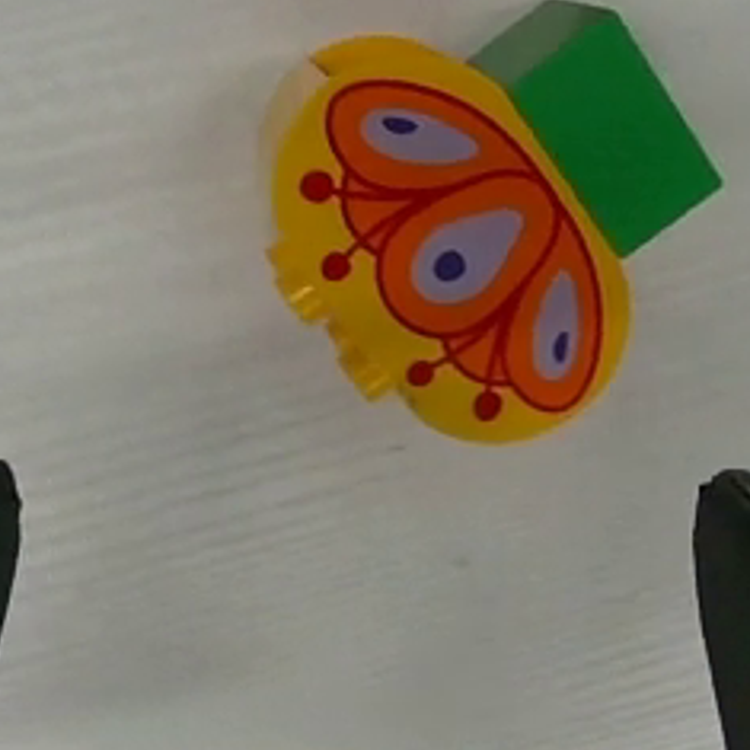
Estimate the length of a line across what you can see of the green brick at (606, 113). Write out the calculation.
Actual span ≈ 1.8 cm
Edge pixels: (551, 155), (656, 77)
Span in pixels = sqrt((656 - 551)^2 + (155 - 77)^2) = 131 px
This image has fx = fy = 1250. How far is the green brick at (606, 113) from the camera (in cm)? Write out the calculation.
Distance = focal length * actual span / span in pixels = 1250 * 1.8 / 131 = 17.2 cm
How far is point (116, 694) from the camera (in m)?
0.23
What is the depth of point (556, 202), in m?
0.18
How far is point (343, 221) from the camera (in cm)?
17.4
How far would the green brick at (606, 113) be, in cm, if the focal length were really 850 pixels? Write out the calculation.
Distance = focal length * actual span / span in pixels = 850 * 1.8 / 131 = 11.7 cm
